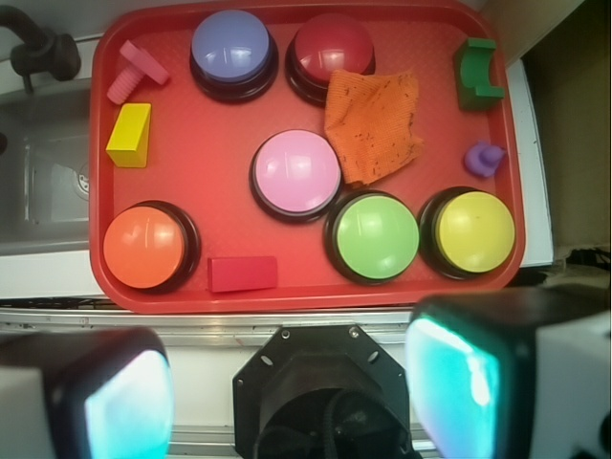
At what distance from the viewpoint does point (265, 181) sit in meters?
0.278

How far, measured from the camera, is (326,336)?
273mm

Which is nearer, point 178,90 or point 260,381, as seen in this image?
point 260,381

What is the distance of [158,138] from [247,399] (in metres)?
0.257

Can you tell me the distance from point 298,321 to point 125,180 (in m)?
0.217

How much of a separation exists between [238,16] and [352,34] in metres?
0.107

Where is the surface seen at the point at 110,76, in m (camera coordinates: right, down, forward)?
(-0.182, -0.159, 0.305)

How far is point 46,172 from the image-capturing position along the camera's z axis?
0.304 meters

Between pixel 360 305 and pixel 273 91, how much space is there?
0.227 metres

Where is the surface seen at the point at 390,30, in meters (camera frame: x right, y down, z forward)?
(0.105, -0.214, 0.319)

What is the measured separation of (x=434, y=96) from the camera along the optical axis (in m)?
0.313

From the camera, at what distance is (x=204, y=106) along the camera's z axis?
31.1cm

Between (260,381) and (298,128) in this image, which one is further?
(298,128)

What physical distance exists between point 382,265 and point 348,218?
0.163ft

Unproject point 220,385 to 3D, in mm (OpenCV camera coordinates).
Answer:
(-65, 141, 289)

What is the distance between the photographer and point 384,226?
27.0 cm

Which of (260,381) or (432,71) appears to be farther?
(432,71)

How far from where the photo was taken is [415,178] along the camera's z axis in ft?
1.002

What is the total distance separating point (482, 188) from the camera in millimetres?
306

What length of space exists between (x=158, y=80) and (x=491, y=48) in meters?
0.327

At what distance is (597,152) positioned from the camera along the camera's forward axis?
260 millimetres
